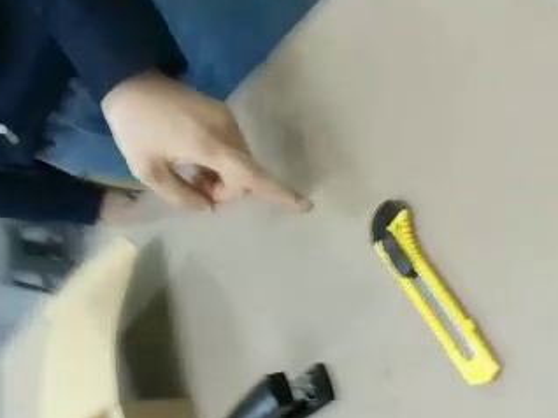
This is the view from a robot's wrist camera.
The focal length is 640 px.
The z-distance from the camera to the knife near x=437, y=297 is 16 inches.
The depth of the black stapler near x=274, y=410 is 18 inches.
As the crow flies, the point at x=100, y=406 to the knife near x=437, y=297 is 14 inches.
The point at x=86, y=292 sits 29 inches from the camera.
